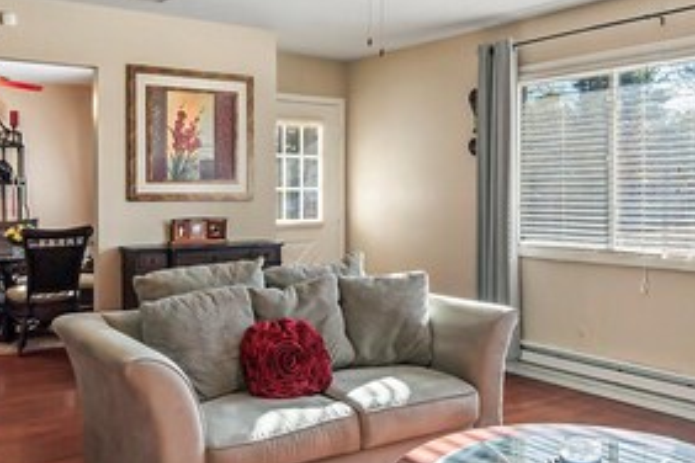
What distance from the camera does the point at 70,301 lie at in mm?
6200

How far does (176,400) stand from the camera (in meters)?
2.50

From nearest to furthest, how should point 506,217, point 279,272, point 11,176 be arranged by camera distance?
point 279,272 < point 506,217 < point 11,176

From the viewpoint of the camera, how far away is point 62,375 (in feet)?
17.5

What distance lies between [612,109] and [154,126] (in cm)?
316

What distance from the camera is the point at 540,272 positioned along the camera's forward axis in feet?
17.2

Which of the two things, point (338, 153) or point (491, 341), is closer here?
point (491, 341)

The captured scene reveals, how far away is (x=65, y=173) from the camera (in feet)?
27.9

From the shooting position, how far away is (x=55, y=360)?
5.83 m

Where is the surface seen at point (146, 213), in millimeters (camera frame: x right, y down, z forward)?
(-1423, -132, 5540)

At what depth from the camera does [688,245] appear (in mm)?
4288

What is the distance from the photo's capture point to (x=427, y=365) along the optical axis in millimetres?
3487

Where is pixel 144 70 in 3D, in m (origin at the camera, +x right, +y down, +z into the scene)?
(-1.41, -1.13, 5.42)

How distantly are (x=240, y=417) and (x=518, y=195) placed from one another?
3.21 m

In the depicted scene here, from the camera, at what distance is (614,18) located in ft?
15.3

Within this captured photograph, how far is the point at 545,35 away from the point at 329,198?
272 centimetres

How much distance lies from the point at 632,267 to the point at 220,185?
9.96 ft

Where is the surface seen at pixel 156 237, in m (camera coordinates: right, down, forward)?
(-1.36, 0.04, 5.58)

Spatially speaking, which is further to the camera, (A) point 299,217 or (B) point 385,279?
(A) point 299,217

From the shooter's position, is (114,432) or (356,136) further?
(356,136)

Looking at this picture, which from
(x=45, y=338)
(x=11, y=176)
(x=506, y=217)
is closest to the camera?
(x=506, y=217)

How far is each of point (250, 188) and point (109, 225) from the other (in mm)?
1089

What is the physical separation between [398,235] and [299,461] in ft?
13.1
